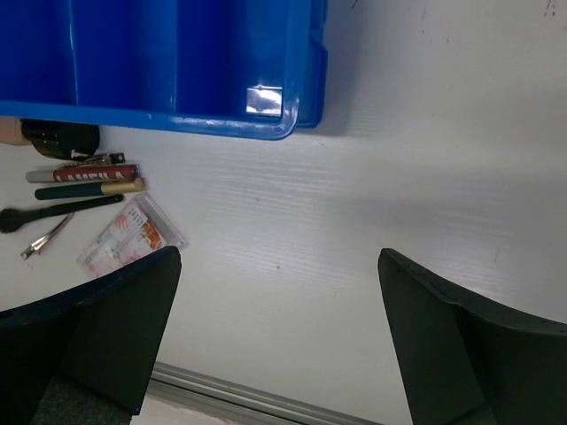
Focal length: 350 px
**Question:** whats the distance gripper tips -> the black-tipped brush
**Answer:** 381 mm

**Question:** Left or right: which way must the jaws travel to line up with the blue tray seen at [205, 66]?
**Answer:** left

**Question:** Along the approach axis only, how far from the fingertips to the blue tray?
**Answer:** 163 mm

